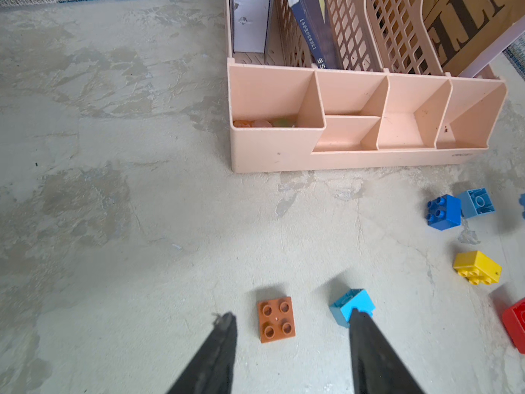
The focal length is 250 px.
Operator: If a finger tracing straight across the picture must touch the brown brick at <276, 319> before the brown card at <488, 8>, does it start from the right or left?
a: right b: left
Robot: b: left
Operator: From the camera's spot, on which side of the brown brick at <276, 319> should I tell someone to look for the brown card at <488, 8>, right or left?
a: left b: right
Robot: b: right
